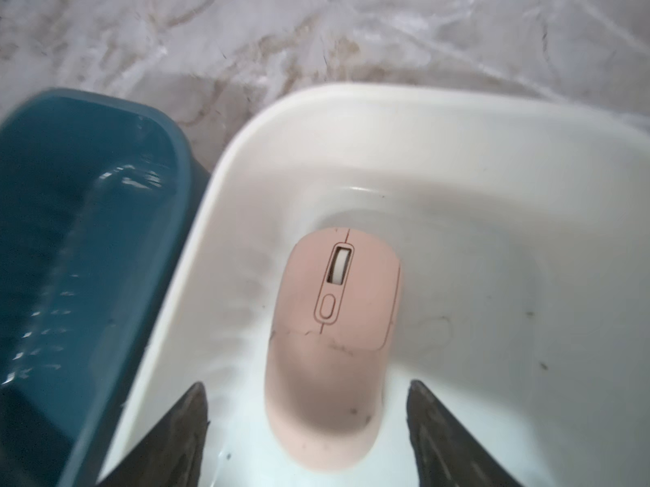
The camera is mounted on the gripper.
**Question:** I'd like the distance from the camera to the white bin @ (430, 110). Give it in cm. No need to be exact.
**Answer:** 10

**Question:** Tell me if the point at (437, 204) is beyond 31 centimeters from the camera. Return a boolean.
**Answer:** False

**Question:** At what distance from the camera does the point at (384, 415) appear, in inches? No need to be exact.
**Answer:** 5

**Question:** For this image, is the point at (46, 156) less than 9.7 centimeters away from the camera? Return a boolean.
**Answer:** False

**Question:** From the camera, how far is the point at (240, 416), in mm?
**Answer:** 148

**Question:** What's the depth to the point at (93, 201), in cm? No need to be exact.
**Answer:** 20

